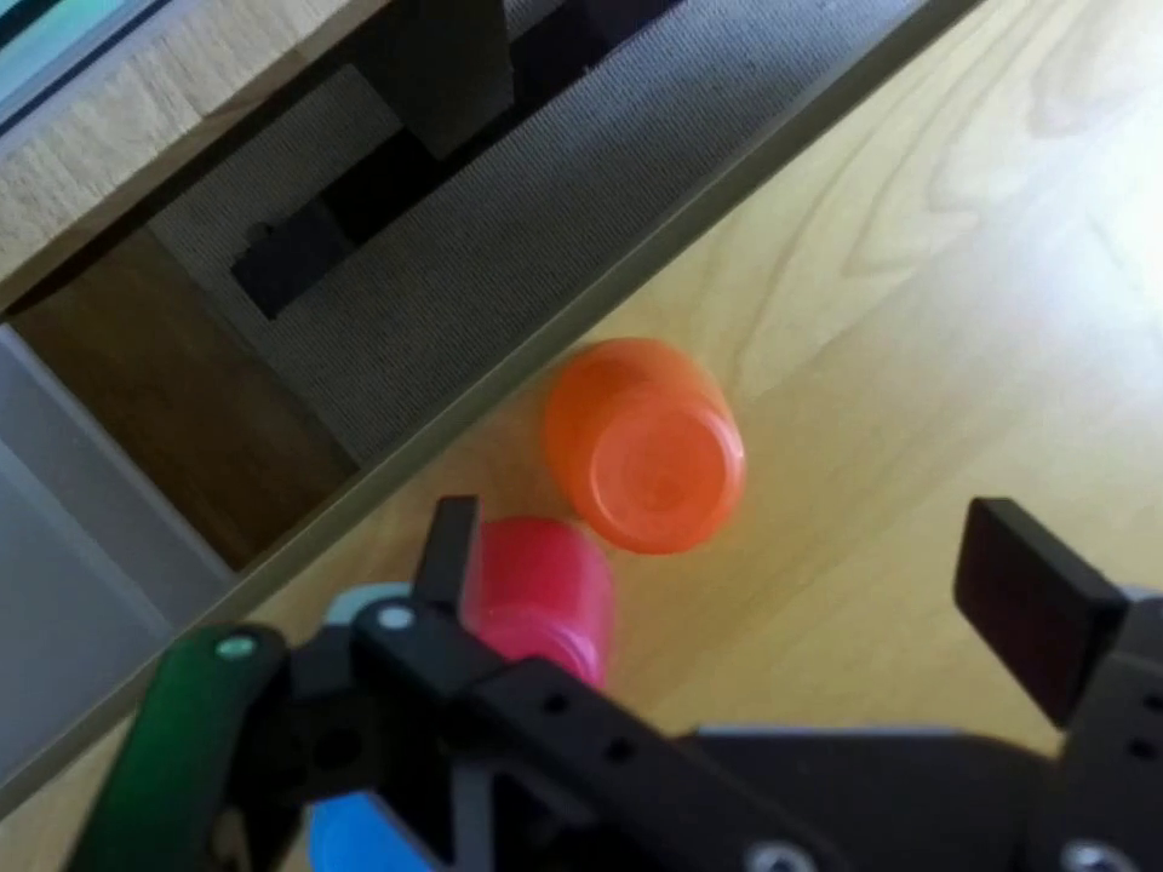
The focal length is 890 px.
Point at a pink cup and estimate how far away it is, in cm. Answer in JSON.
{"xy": [539, 597], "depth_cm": 30.5}
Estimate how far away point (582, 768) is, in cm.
8.2
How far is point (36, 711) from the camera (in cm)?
83.0
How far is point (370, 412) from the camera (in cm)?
113.5
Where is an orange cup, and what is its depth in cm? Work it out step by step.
Location: (642, 440)
Endpoints: (563, 489), (726, 402)
Size in pixels = √((726 - 563)² + (489 - 402)²) = 185 px
Real size ≈ 5.9 cm
Distance = focal length · real size / size in pixels = 890 · 5.9 / 185 = 28.4 cm
